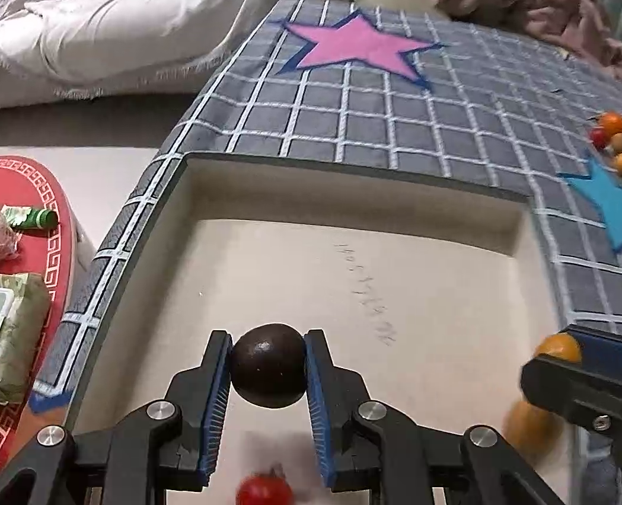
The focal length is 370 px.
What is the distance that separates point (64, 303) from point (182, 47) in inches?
30.87

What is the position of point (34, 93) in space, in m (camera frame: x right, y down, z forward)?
(-1.028, -0.610, 0.989)

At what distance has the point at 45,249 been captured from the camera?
1.368 feet

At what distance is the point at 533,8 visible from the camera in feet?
2.135

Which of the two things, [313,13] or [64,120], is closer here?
[313,13]

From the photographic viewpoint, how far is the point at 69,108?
1.203 meters

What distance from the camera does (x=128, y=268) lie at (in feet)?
0.495

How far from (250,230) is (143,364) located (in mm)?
94

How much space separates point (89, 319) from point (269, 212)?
0.117 m

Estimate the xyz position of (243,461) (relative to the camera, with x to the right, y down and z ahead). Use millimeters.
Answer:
(-26, 87, 132)

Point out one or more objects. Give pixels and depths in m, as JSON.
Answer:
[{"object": "dark brown tomato", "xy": [268, 362], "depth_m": 0.106}, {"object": "sofa", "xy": [121, 1], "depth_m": 0.805}, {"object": "grey checked cloth", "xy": [443, 102], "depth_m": 0.303}, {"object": "red tomato", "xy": [265, 500], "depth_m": 0.108}, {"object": "shallow beige tray", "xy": [358, 173], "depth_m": 0.197}]

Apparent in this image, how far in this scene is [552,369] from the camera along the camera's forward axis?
0.315 ft

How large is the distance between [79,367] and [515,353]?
0.219 m

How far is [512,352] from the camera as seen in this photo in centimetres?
16.5

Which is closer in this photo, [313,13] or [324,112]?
[324,112]

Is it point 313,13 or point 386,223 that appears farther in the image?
point 313,13

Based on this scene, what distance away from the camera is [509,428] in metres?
0.133

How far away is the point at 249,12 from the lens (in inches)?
28.99
